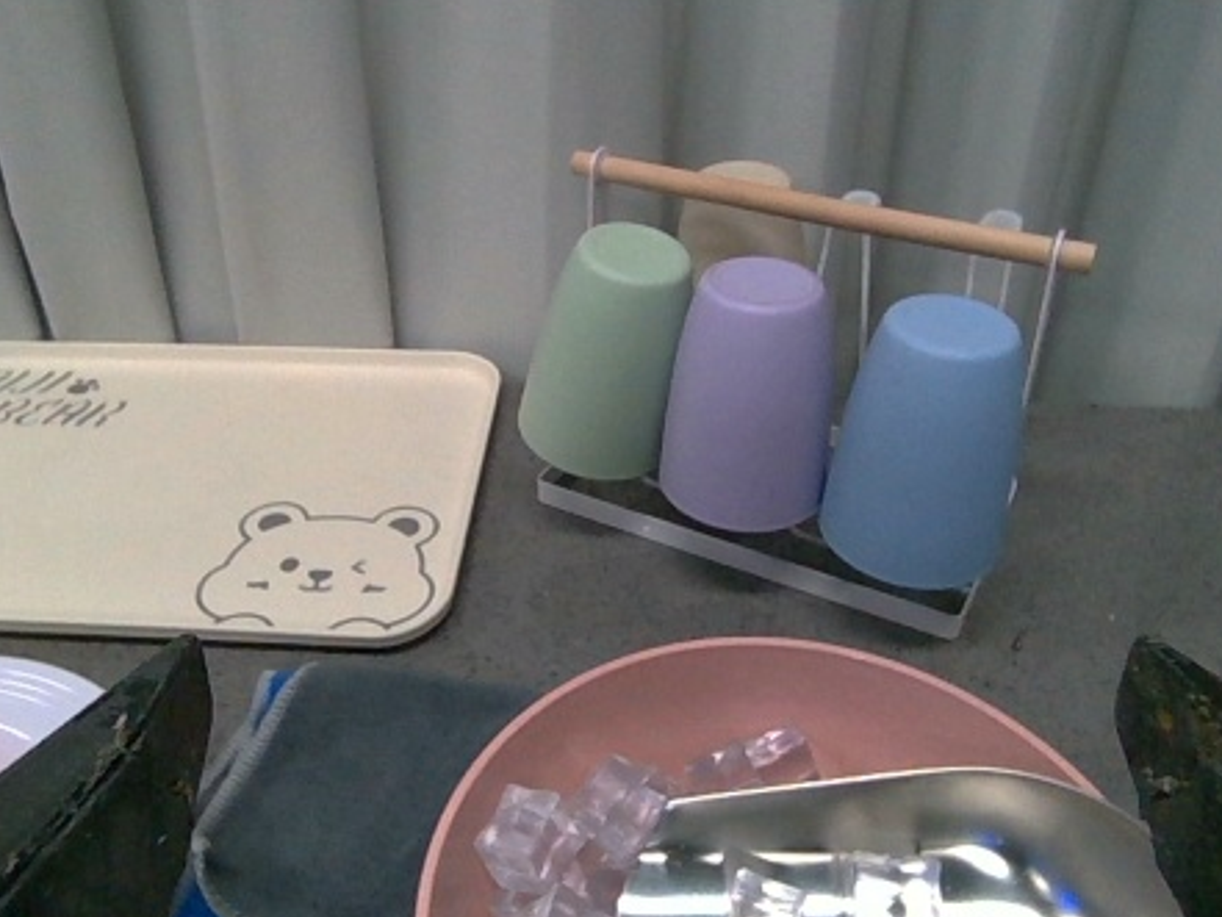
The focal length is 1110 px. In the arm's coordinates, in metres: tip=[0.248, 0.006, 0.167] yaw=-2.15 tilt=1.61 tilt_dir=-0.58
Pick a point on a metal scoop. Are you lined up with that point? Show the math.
Metal scoop: pixel (1040, 854)
Going straight down, the gripper lands: below the image
Error right in the image ~ 0.116 m
Error up in the image ~ 0.127 m
Image right, in the arm's axes = (cos(yaw), sin(yaw)) = (cos(-2.15), sin(-2.15)) = (-0.547, -0.837)
Image up, in the arm's axes = (-sin(yaw), cos(yaw)) = (0.837, -0.547)
Move = error right * image right + error up * image up = 0.116 * (-0.547, -0.837) + 0.127 * (0.837, -0.547) = (0.043, -0.167) m
Goal = tip + move = (0.248, 0.006) + (0.043, -0.167) = (0.291, -0.161) m
Length of the move = sqrt(0.043**2 + (-0.167)**2) = 0.172 m
Lined up (within 0.02 m)? 0.172 >= 0.02, so no
